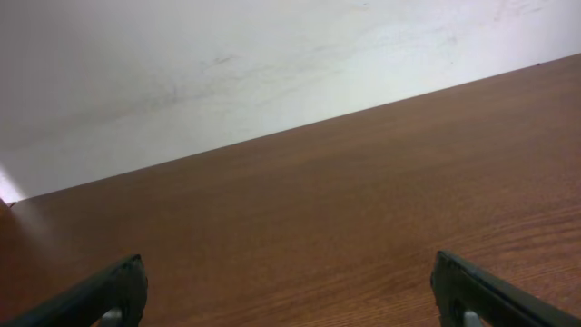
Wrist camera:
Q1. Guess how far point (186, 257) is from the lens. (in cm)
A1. 36.5

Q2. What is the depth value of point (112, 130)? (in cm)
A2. 58.8

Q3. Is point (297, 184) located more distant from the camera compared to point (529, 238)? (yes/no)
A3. Yes

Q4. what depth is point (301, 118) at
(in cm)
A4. 62.6

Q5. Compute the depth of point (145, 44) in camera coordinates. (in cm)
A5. 52.2

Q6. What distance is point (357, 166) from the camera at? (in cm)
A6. 45.2

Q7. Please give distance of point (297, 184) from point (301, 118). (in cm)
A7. 22.0

